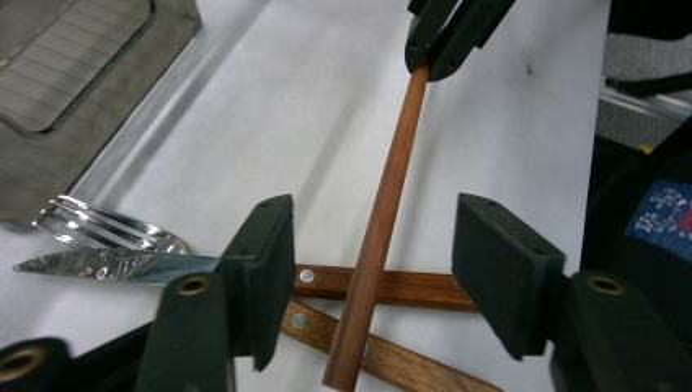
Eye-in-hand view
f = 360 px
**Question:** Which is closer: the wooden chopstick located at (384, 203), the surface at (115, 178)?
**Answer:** The wooden chopstick located at (384, 203)

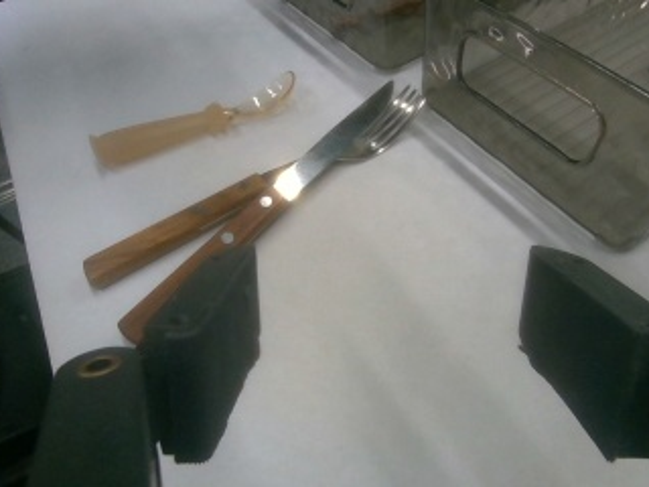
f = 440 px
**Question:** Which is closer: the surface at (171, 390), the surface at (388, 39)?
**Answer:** The surface at (171, 390)

